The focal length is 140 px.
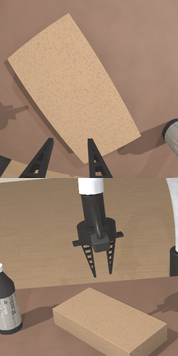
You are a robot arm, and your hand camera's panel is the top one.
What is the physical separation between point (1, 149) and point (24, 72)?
26.5 cm

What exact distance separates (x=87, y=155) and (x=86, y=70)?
0.17m

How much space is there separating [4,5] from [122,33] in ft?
0.86

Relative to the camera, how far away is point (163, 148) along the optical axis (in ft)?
1.05

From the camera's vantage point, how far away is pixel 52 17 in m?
0.24

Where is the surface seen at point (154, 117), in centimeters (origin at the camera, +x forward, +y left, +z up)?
(29.4, -15.2, -6.6)

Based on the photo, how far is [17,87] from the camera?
10.71 inches

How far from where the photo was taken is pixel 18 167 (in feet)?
4.20

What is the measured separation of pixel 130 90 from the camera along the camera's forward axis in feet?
0.91

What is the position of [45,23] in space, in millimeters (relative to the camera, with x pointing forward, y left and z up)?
(241, 84, 129)

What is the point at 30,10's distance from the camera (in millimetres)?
233

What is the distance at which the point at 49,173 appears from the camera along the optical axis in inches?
50.80

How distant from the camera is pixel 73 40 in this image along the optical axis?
0.675 feet

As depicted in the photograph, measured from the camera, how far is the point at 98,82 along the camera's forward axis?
0.22 meters

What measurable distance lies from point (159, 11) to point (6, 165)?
68.8 cm

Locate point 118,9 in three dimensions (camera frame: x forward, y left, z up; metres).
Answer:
(0.237, -0.060, 0.156)
